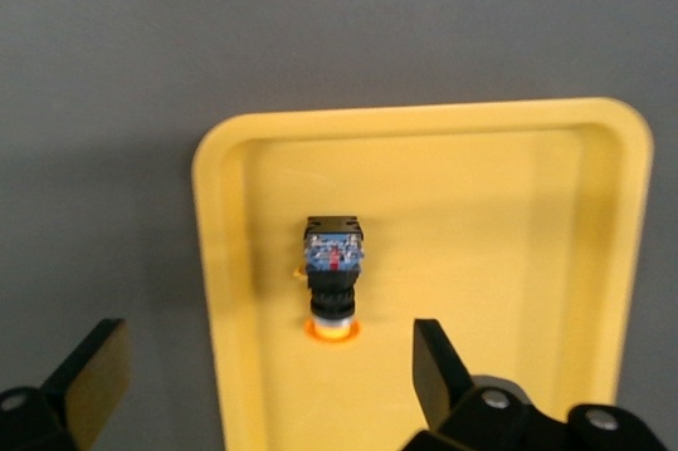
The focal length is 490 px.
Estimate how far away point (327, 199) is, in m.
0.318
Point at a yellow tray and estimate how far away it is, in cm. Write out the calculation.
Location: (227, 239)
Edge pixels: (206, 294), (634, 274)
Size in the image = √((634 - 206)² + (294 - 274)²) = 428 px
True size ≈ 26.9 cm
Distance = focal length × true size / size in the image = 490 × 26.9 / 428 = 30.8 cm
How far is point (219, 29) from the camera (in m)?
0.291
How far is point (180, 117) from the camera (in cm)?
30.6
